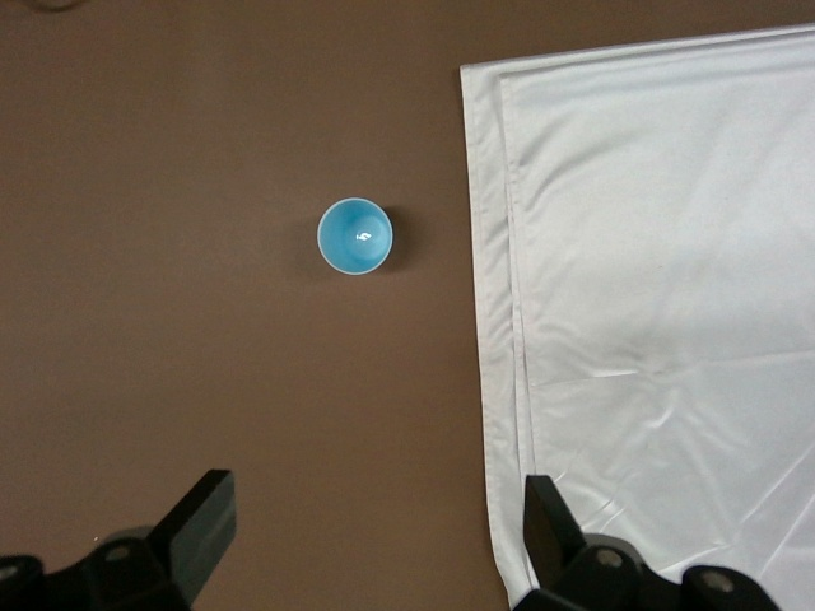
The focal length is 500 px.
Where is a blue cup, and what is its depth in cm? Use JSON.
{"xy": [354, 232], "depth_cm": 57.7}
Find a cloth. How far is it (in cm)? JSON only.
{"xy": [643, 172], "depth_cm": 54.9}
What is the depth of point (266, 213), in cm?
58.2
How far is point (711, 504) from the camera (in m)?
0.59
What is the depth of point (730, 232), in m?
0.55
